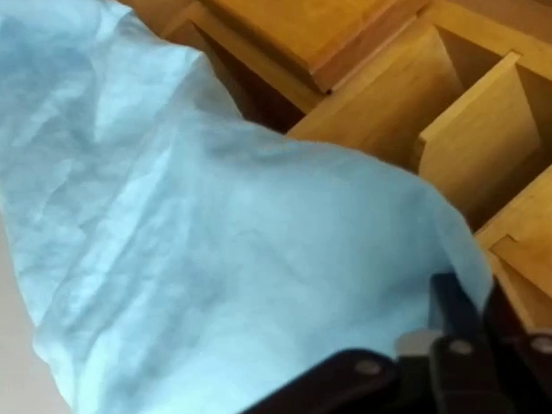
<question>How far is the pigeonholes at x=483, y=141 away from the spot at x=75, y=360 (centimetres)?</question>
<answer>It's about 23.1 centimetres.</answer>
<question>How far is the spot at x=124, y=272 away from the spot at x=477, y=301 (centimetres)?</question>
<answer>It's about 16.2 centimetres.</answer>
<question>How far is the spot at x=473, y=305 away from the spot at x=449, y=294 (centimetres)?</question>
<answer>It's about 0.8 centimetres.</answer>
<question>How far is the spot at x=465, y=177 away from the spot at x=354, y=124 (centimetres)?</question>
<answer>It's about 7.5 centimetres.</answer>
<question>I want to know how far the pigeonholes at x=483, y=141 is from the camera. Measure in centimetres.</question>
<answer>Roughly 35.7 centimetres.</answer>
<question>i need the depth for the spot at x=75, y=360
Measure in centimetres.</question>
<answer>The camera is 26.1 centimetres from the spot at x=75, y=360.</answer>
